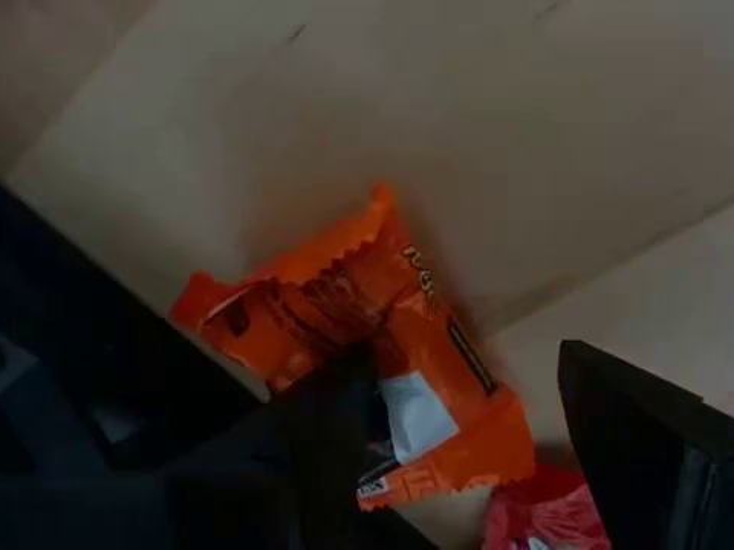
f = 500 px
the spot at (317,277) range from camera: 3.3 inches
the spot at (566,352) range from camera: 3.8 inches
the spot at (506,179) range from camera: 3.5 inches
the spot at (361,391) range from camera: 3.6 inches
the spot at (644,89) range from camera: 3.1 inches
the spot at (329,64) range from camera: 3.3 inches
